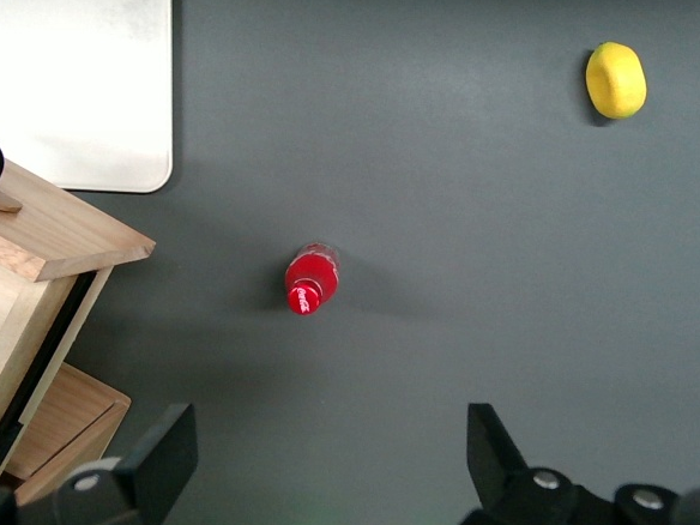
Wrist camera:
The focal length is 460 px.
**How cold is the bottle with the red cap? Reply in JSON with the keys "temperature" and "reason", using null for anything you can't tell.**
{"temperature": null, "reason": "A photo can't show how cold the bottle is."}

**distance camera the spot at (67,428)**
50.8 centimetres

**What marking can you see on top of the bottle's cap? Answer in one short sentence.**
The cap has white lettering on it.

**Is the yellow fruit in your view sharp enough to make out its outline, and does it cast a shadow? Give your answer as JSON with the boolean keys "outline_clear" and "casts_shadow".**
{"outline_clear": true, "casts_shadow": true}

